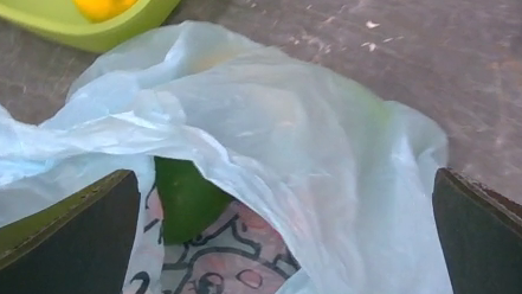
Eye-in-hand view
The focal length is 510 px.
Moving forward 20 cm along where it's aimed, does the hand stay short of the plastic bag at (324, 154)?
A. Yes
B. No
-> B.
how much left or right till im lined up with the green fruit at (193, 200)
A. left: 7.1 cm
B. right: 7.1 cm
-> A.
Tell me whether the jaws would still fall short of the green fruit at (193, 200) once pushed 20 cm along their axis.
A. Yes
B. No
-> B.
